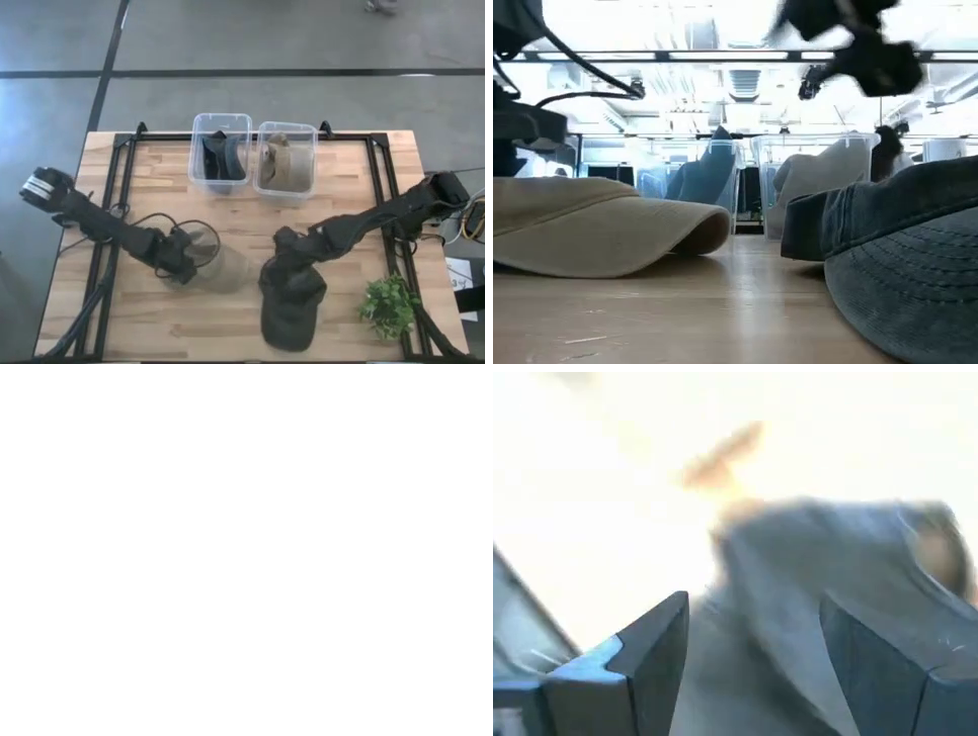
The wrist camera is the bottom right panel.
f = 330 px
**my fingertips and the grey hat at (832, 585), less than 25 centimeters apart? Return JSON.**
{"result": true}

